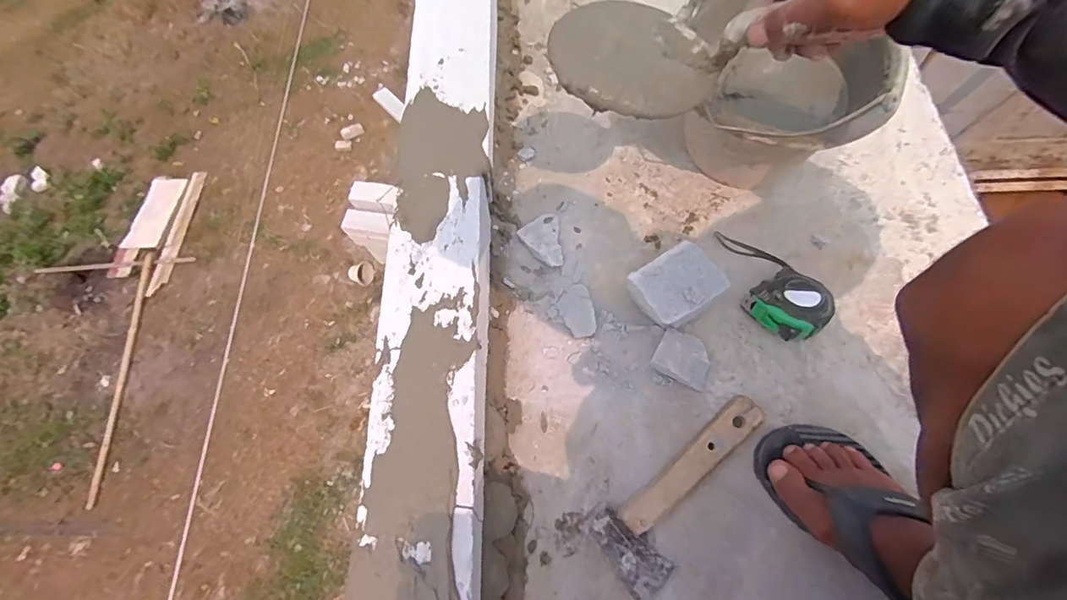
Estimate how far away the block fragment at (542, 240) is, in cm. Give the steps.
Opposite edges: (551, 213), (551, 267)
Physical size ≈ 7.0 cm
Apparent size = 267 - 213 = 54 px
Focal length ≈ 490 px
Depth = focal length × physical size / apparent size = 490 × 7.0 / 54 = 63.5 cm
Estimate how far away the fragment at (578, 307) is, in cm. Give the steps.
Opposite edges: (569, 286), (586, 338)
Physical size ≈ 6.6 cm
Apparent size = √((586 - 569)² + (338 - 286)²) = 55 px
Depth = focal length × physical size / apparent size = 490 × 6.6 / 55 = 58.8 cm
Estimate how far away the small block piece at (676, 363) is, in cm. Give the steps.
Opposite edges: (657, 345), (709, 369)
Physical size ≈ 6.6 cm
Apparent size = √((709 - 657)² + (369 - 345)²) = 57 px
Depth = focal length × physical size / apparent size = 490 × 6.6 / 57 = 56.7 cm
